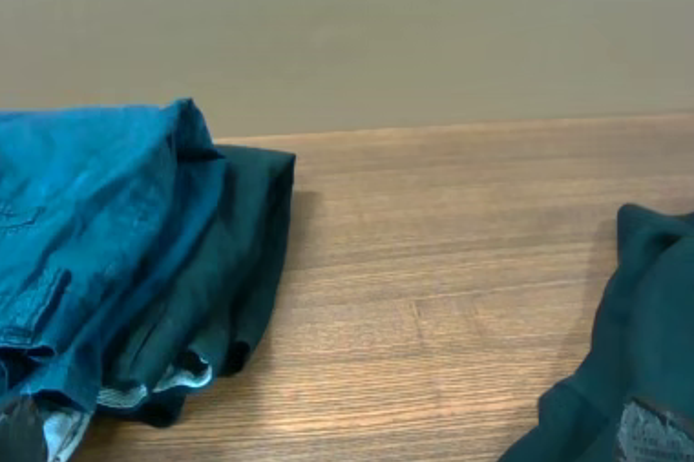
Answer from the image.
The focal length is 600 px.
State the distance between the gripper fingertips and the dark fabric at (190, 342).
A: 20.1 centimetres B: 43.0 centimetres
A
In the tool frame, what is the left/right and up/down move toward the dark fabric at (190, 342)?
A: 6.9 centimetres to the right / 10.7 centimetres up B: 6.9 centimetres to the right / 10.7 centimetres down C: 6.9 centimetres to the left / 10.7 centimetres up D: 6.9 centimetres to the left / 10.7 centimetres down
D
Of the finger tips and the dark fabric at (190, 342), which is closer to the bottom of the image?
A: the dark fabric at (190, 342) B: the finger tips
B
